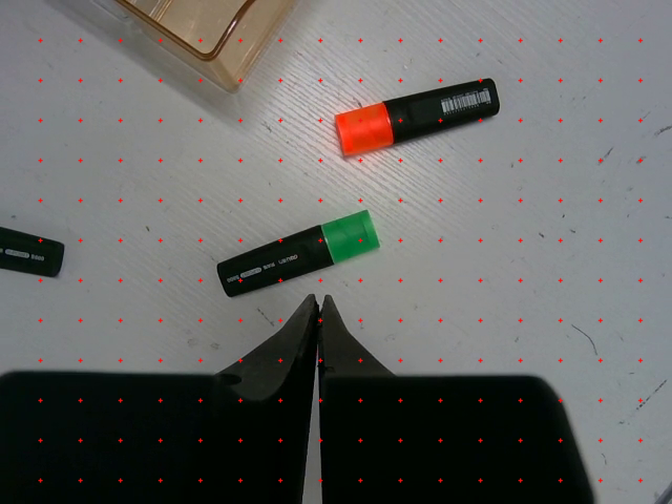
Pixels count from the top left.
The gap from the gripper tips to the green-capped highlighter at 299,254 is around 0.113 m.
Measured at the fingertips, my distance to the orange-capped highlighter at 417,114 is 0.160 m.
